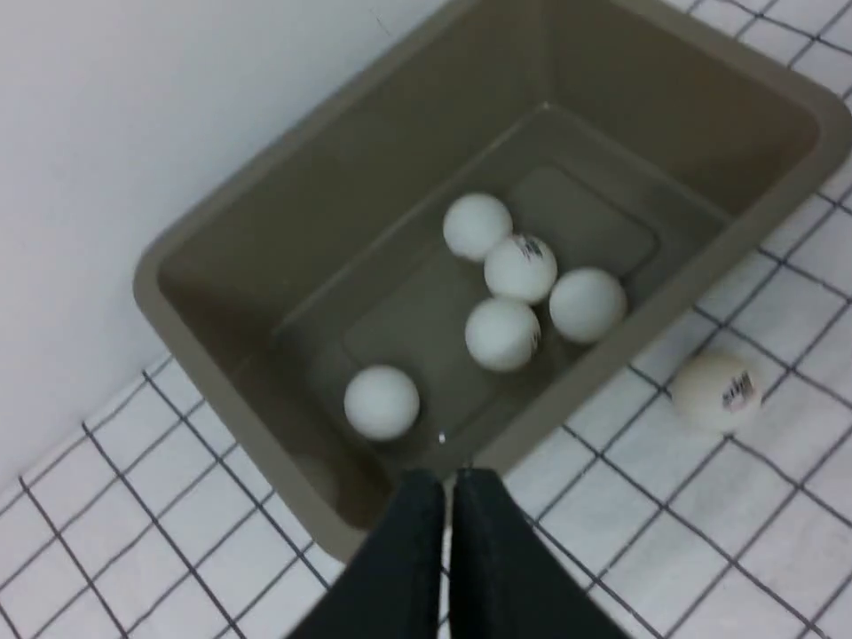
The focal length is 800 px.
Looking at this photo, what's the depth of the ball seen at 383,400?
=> Approx. 409 mm.
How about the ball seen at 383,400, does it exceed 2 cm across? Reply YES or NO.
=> YES.
